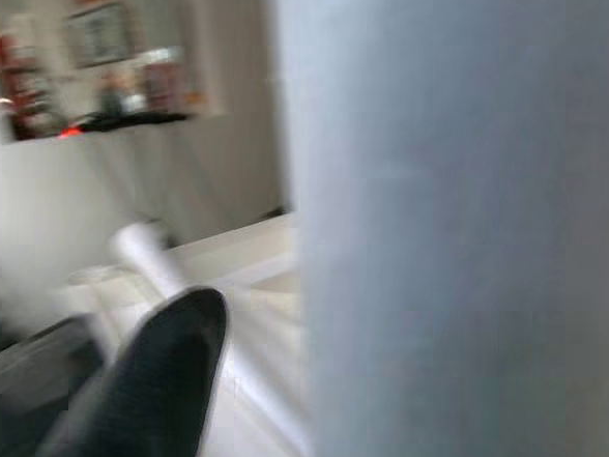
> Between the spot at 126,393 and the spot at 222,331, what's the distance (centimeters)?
around 3 cm
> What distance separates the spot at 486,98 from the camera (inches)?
around 3 in
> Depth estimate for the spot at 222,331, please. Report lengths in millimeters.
around 90 mm
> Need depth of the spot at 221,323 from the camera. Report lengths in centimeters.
around 9 cm
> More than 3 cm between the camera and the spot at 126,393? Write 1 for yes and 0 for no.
1
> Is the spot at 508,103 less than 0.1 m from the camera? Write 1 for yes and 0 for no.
1
